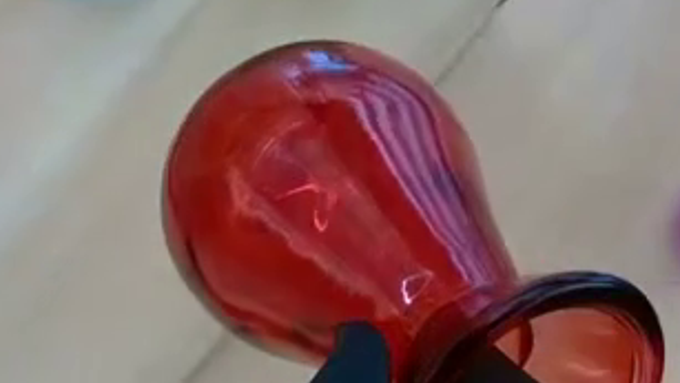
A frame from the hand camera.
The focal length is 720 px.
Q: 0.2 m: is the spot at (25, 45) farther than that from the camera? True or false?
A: True.
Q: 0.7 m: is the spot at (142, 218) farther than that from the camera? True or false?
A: False.
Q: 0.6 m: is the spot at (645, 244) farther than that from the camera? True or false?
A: False.
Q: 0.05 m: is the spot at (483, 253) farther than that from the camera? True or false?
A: True.
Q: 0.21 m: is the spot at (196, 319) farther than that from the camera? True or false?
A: True.
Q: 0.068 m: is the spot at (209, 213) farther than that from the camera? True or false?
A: True.
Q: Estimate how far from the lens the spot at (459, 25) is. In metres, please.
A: 0.364 m.
